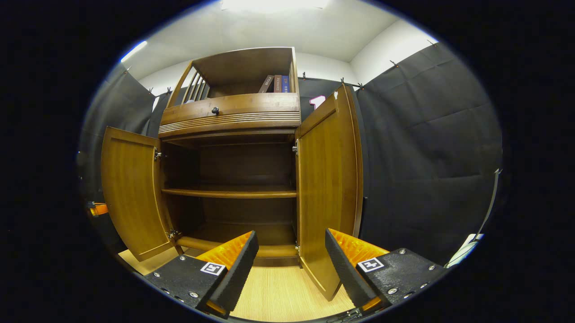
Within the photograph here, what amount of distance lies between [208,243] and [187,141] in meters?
0.51

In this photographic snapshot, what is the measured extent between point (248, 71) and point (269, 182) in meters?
0.76

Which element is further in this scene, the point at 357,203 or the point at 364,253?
the point at 357,203

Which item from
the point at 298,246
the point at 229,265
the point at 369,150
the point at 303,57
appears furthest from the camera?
the point at 303,57

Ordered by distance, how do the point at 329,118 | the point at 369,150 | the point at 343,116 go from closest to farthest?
the point at 343,116 < the point at 329,118 < the point at 369,150

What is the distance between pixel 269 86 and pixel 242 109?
0.34 meters

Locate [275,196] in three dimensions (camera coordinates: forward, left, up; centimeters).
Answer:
(42.0, 3.9, -10.7)

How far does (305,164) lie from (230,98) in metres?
0.37

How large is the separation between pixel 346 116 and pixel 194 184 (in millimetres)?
748

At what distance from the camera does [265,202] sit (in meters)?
0.75

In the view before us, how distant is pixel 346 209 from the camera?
181mm

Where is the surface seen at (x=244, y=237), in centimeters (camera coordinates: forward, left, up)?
(12.5, 4.5, -8.5)

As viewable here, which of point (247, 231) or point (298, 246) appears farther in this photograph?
point (247, 231)

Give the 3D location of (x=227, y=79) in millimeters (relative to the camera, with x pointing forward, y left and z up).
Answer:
(713, 393, 630)

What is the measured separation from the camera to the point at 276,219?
2.445ft

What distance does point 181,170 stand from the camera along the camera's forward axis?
55.1 cm

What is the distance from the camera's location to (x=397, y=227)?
2.127 feet

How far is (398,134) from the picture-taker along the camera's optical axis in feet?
2.37

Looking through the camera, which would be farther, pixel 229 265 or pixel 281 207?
pixel 281 207

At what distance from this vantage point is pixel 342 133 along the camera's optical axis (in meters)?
0.19

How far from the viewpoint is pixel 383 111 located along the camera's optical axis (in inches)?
32.60

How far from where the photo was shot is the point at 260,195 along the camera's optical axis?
1.358ft

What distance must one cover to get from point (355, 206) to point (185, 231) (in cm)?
73.3
